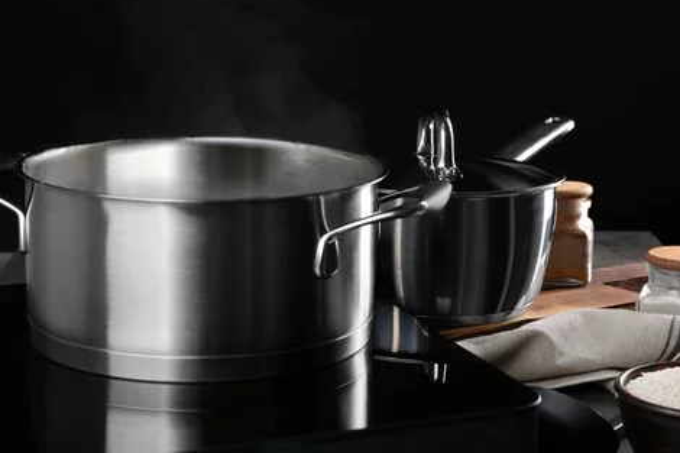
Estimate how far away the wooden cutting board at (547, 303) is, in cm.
181.6
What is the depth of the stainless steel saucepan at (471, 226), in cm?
169.5
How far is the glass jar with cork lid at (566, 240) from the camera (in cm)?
185.2
